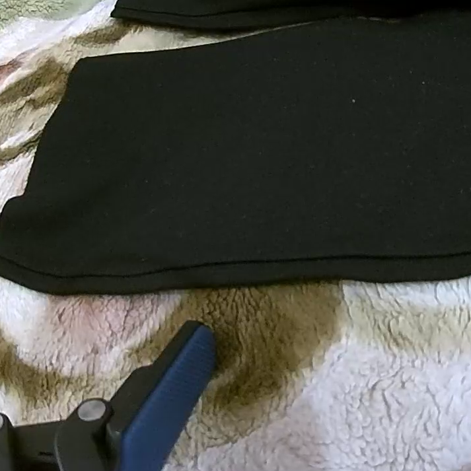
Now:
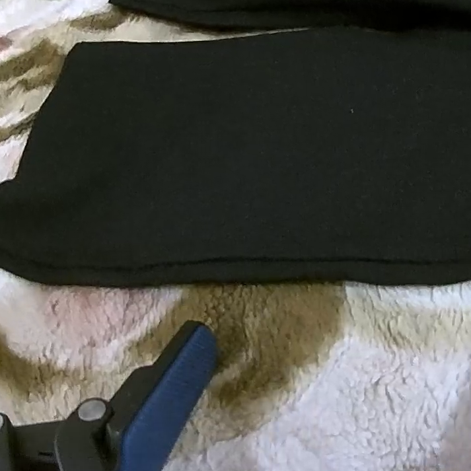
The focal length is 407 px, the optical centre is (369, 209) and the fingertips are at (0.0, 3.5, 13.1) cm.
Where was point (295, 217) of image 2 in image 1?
[291, 214]
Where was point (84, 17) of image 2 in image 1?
[87, 33]
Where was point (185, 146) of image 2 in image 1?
[184, 149]
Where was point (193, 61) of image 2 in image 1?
[193, 66]
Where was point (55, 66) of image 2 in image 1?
[60, 83]
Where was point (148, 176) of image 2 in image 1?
[148, 182]
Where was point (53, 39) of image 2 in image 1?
[59, 57]
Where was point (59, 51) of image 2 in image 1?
[64, 68]
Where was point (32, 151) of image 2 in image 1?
[39, 167]
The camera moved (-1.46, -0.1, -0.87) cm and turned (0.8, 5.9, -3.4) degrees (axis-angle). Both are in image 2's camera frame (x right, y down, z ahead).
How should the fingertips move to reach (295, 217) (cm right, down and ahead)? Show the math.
Same point in image 1: (291, 214)
Lens distortion: small
With the camera's turn undone = (291, 214) rotated by (-0.8, -5.9, 3.4) degrees = (246, 214)
Disparity in x = 246 - 295 = -49 px
Pixels from centre = 246 - 369 = -123 px
Depth = (focal length * move right - pixels from centre * move ahead) / disparity = (407 * (-1.46) - (-123) * (-0.87)) / (-49) = (-594.22 - 107.01) / (-49) = -701.23 / (-49) = 14.3 cm
Right of the camera = (x - centre x) * depth / focal length = (295 - 369) * 14.3 / 407 = -2.6 cm
Down from the camera = (y - centre y) * depth / focal length = (217 - 209) * 14.3 / 407 = 0.3 cm
Offset = (right, down, depth) - fingertips = (-2.6, 0.3, 14.3) - (0.0, 3.5, 13.1) = (-2.6, -3.2, 1.2) cm
Between the fingers? no
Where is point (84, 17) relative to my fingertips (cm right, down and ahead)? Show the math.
Same point in image 1: (87, 33)
Lens distortion: too large to triangulate
Estimated depth: about 19.3 cm
Right of the camera: about -18.4 cm
Down from the camera: about -12.4 cm
Offset = (right, down, depth) - fingertips = (-18.4, -12.4, 19.3) - (0.0, 3.5, 13.1) = (-18.4, -15.9, 6.2) cm
Between the fingers? no
